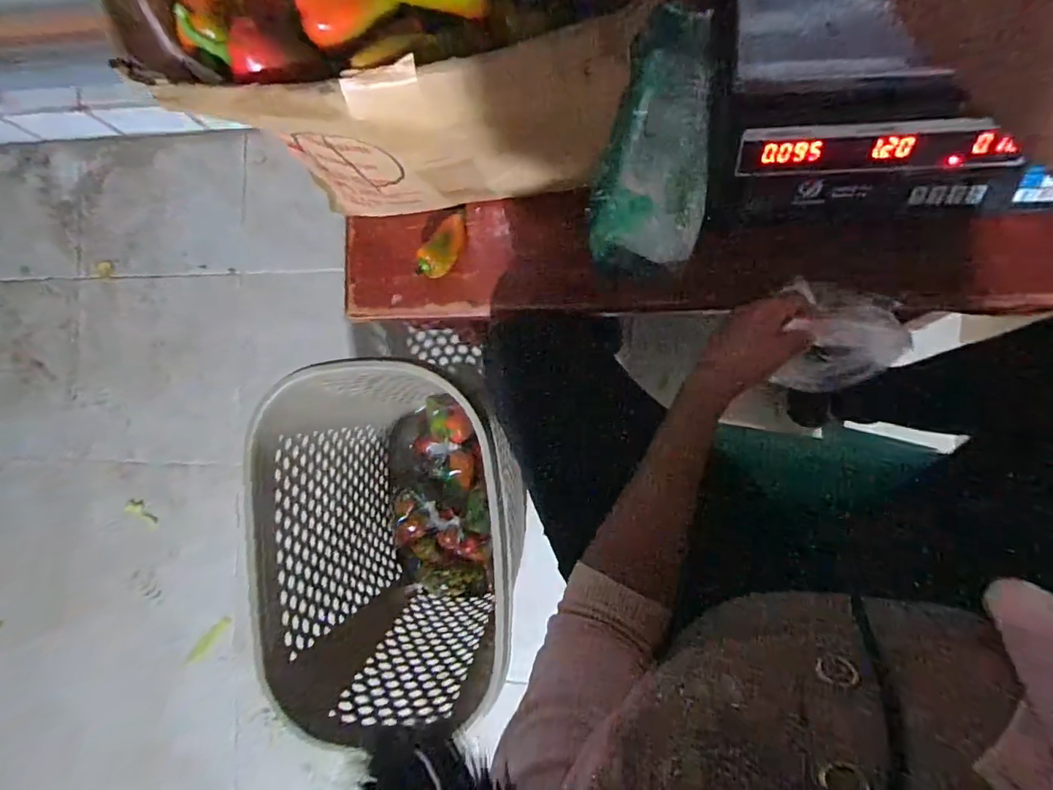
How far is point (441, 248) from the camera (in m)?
0.54
